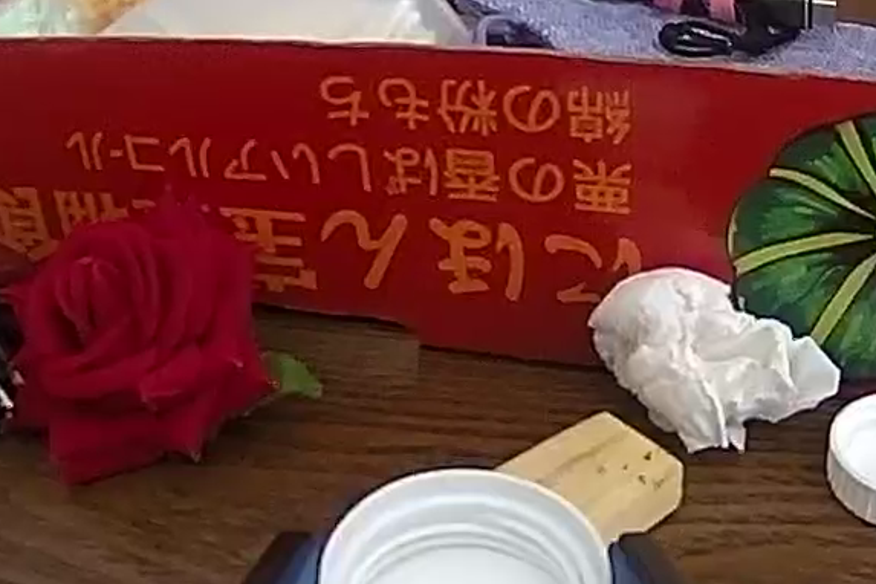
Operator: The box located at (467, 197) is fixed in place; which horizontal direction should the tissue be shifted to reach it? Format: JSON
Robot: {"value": "left"}
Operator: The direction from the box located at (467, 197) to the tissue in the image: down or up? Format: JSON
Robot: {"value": "down"}
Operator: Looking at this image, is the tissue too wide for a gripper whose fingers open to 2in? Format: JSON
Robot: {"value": false}
